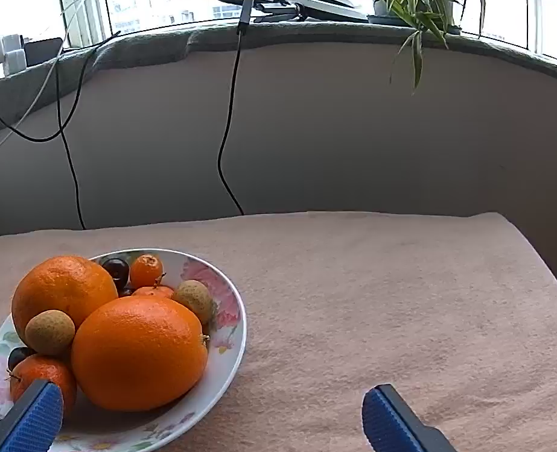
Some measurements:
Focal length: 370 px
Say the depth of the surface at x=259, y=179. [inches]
19.8 inches
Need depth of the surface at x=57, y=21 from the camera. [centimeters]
90.1 centimeters
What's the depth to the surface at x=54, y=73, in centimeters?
41.4 centimeters
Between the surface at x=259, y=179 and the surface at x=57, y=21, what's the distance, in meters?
0.970 meters
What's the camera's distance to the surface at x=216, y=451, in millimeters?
169 millimeters
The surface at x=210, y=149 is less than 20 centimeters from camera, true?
No
